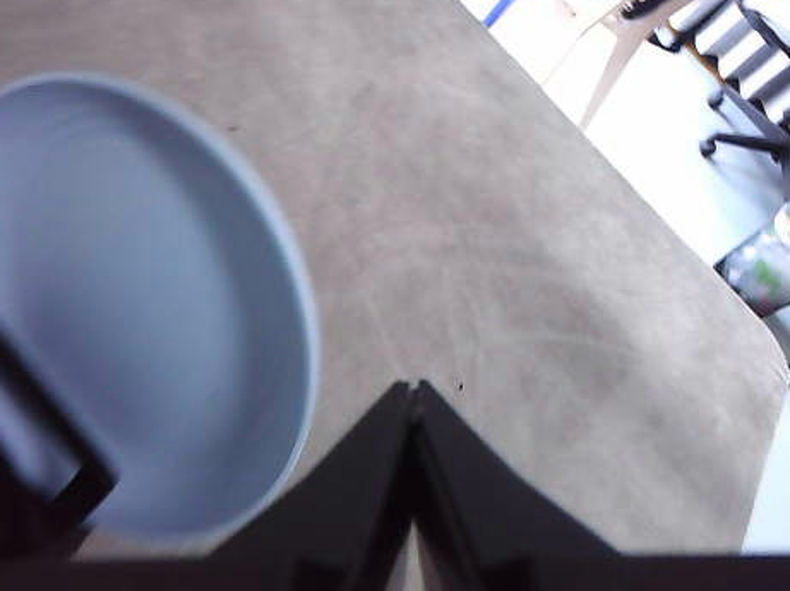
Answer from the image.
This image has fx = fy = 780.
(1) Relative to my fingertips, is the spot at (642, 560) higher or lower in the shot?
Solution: Lower.
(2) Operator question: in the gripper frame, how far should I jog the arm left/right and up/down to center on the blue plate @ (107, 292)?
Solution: Left by 135 mm; down by 67 mm.
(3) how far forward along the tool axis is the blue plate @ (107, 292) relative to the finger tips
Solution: Roughly 211 mm.
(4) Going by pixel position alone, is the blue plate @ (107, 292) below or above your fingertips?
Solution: Above.
